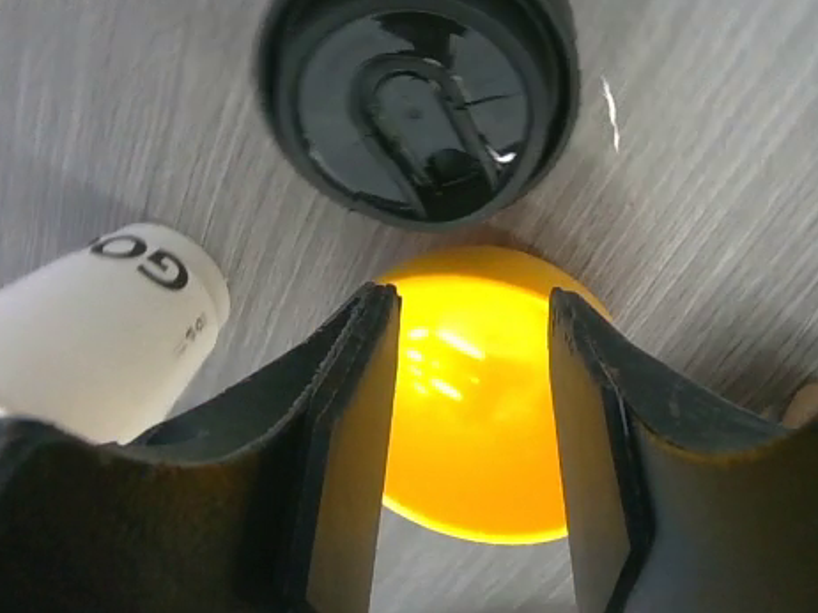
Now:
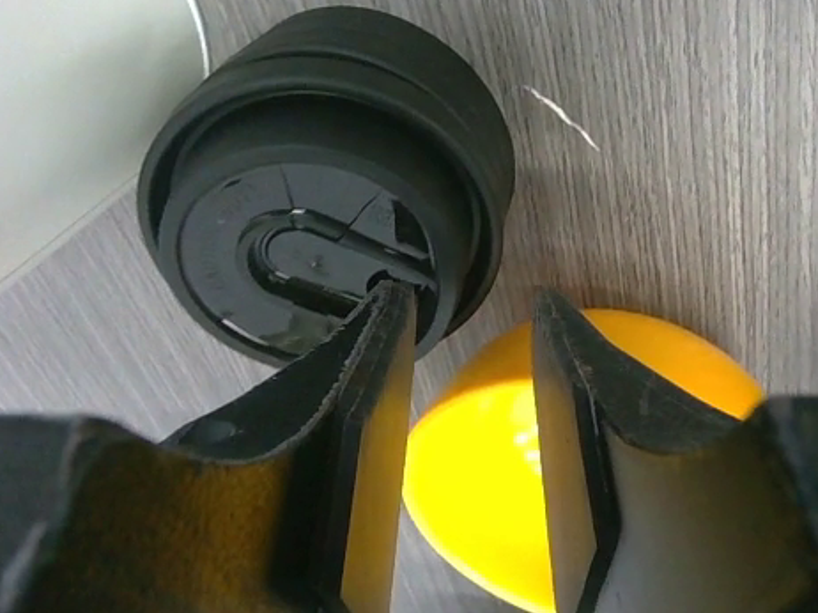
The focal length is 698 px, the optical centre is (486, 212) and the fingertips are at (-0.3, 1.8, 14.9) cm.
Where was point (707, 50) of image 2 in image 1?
[737, 133]
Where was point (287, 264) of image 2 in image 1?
[390, 105]
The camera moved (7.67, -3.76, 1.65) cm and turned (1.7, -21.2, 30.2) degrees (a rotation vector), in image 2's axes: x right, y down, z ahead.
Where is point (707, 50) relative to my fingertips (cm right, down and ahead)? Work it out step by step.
Match in image 1: (737, 133)
Lens distortion: small
Without the rotation = (737, 133) rotated by (-1.7, 21.2, -30.2) degrees = (980, -78)
Shift in x = 980 - 707 = 273 px
Pixels from centre = 980 - 486 = 494 px
Depth = (focal length * move right - pixels from centre * move ahead) / shift = (698 * 7.67 - 494 * 1.65) / 273 = (5353.66 - 815.1) / 273 = 4538.56 / 273 = 16.6 cm
Right of the camera = (x - centre x) * depth / focal length = (707 - 486) * 16.6 / 698 = 5.3 cm
Down from the camera = (y - centre y) * depth / focal length = (50 - 212) * 16.6 / 698 = -3.9 cm
From the fingertips = (right, down, depth) - fingertips = (5.3, -3.9, 16.6) - (-0.3, 1.8, 14.9) = (5.6, -5.7, 1.7) cm
Would closing now pinch that exact spot? no
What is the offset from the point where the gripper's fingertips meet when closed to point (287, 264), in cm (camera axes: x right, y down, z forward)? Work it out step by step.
Match in image 1: (390, 105)
Lens distortion: small
Without the rotation = (390, 105) rotated by (-1.7, 21.2, -30.2) degrees = (603, 121)
Shift in x = 603 - 287 = 316 px
Pixels from centre = 603 - 486 = 117 px
Depth = (focal length * move right - pixels from centre * move ahead) / shift = (698 * 7.67 - 117 * 1.65) / 316 = (5353.66 - 193.05) / 316 = 5160.61 / 316 = 16.3 cm
Right of the camera = (x - centre x) * depth / focal length = (287 - 486) * 16.3 / 698 = -4.6 cm
Down from the camera = (y - centre y) * depth / focal length = (264 - 212) * 16.3 / 698 = 1.2 cm
From the fingertips = (right, down, depth) - fingertips = (-4.6, 1.2, 16.3) - (-0.3, 1.8, 14.9) = (-4.3, -0.6, 1.4) cm
Would closing now pinch that exact spot? maybe
